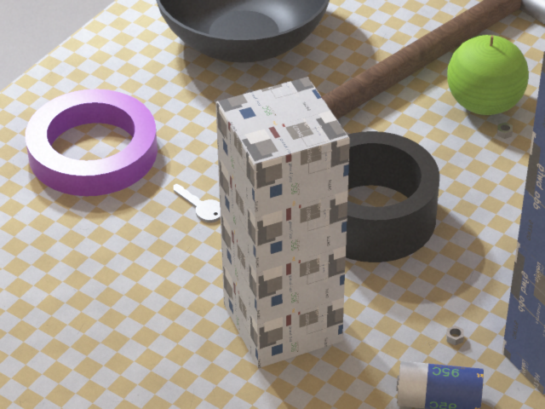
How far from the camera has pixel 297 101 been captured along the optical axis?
1.126m

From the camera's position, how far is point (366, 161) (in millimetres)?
1350

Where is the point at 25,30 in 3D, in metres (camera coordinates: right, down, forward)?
(-0.459, -0.323, 2.999)

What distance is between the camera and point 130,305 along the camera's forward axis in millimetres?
1272

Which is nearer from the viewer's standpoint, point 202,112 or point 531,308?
point 531,308

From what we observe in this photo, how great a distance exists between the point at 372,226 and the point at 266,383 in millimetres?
157

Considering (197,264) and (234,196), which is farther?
(197,264)

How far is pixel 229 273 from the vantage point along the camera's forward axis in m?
1.227

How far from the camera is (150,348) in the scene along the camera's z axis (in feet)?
4.067

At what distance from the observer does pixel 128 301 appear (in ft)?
4.185

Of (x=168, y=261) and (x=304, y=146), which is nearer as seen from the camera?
(x=304, y=146)

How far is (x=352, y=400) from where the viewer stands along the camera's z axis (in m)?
1.202

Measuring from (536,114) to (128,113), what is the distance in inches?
17.74

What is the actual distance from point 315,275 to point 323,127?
12.8 cm

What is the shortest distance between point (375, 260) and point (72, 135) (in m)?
0.303

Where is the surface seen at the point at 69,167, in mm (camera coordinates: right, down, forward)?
(-170, -31, 1353)

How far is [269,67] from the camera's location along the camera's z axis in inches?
58.43
